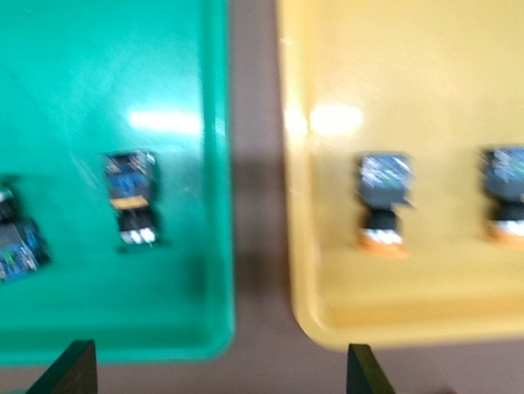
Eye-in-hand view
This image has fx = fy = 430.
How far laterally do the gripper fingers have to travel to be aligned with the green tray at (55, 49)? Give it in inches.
Left by 5.5 inches
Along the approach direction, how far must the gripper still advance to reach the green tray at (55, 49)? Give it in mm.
185 millimetres
